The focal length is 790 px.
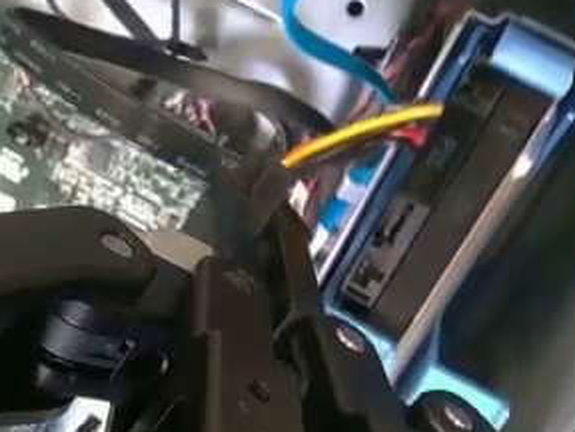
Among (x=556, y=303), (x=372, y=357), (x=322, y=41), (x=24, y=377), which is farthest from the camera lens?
(x=556, y=303)

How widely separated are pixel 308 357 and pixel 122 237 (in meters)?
0.033

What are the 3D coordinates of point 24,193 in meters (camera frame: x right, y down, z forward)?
(-0.119, -0.010, 0.351)

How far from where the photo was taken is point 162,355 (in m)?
0.110

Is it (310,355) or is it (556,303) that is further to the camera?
(556,303)

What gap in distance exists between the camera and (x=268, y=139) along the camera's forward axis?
1.082ft

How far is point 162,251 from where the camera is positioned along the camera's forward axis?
0.119 m

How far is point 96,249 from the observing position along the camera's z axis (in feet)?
0.342

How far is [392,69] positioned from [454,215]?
61mm

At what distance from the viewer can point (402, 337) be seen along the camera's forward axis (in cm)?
19.0

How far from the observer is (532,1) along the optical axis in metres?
0.164

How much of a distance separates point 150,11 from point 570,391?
0.727 feet

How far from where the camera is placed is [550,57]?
0.165 meters

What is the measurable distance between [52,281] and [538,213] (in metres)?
0.258

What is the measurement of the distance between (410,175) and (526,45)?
3.5 cm

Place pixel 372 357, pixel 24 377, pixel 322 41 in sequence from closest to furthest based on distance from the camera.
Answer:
pixel 24 377 < pixel 372 357 < pixel 322 41

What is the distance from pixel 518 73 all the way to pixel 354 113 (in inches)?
6.37

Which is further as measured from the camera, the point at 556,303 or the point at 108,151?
the point at 108,151

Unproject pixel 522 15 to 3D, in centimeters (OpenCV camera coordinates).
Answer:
(4.7, -4.0, 16.7)

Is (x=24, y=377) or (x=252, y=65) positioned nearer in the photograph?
(x=24, y=377)

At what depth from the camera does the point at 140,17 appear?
0.322 meters

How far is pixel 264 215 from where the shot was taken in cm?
15.3

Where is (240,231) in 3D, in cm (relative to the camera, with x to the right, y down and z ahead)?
(-0.9, 0.3, 14.7)
